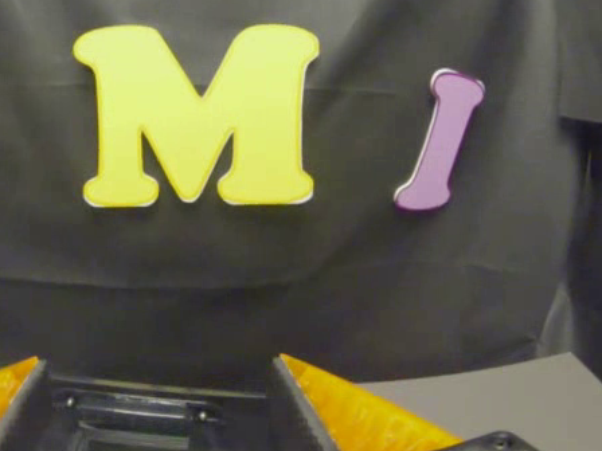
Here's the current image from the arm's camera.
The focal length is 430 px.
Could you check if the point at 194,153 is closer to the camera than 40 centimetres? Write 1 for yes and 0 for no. 0
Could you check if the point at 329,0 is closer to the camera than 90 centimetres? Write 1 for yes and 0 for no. 1
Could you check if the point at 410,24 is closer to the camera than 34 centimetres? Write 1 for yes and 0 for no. 0
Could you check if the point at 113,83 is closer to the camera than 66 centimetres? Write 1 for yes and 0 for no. 1
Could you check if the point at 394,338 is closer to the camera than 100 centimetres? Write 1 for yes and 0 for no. 1
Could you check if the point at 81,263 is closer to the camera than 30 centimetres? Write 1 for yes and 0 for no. 0
